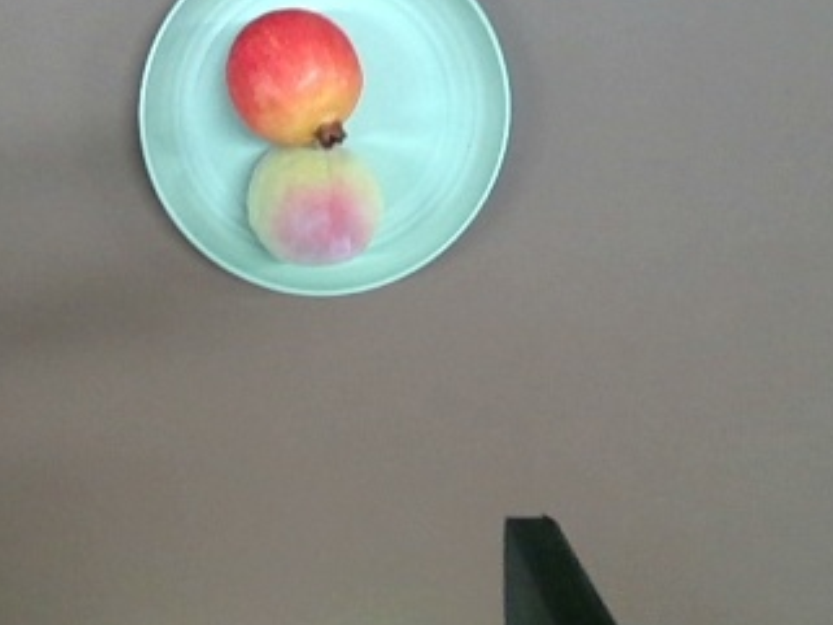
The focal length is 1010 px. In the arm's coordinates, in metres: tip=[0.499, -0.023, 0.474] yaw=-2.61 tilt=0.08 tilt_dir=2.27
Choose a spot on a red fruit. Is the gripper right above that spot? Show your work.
Red fruit: pixel (289, 71)
Where the gripper would land: (241, 125)
Offset right in the picture: about 0.028 m
Offset up in the picture: about 0.039 m
Picture right, in the arm's axes = (cos(yaw), sin(yaw)) = (cos(-2.61), sin(-2.61)) = (-0.862, -0.507)
Picture up, in the arm's axes = (-sin(yaw), cos(yaw)) = (0.507, -0.862)
Move = offset right * picture right + offset up * picture up = 0.028 * (-0.862, -0.507) + 0.039 * (0.507, -0.862) = (-0.004, -0.048) m
New position = tip + move = (0.499, -0.023) + (-0.004, -0.048) = (0.495, -0.071) m
Length of the move = sqrt((-0.004)^2 + (-0.048)^2) = 0.048 m
Lined up (within 0.02 m)? 0.048 >= 0.02, so no
